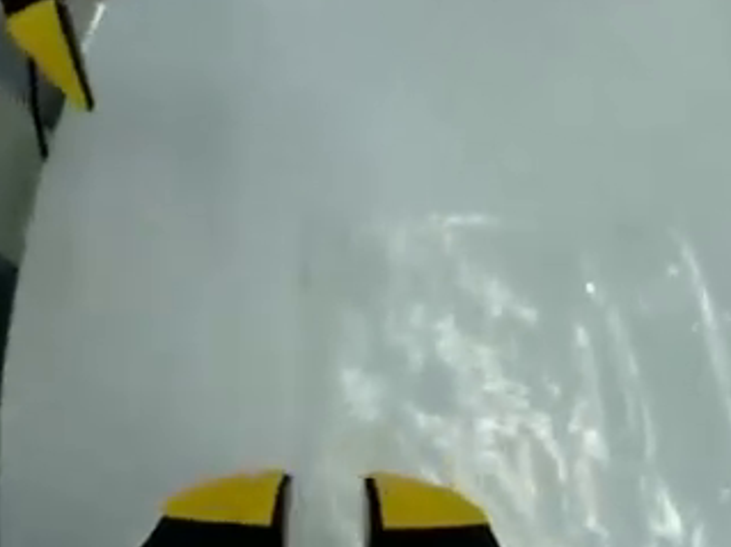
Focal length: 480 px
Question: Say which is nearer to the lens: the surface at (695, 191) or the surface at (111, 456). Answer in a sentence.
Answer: Between the surface at (695, 191) and the surface at (111, 456), the one closer to the camera is the surface at (111, 456).

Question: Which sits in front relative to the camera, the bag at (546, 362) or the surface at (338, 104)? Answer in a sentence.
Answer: In the comparison between the bag at (546, 362) and the surface at (338, 104), the closer to the camera is the bag at (546, 362).

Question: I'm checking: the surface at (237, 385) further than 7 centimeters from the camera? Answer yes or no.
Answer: yes

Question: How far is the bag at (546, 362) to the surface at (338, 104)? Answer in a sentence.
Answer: From the bag at (546, 362) to the surface at (338, 104) it is 19.5 centimeters.

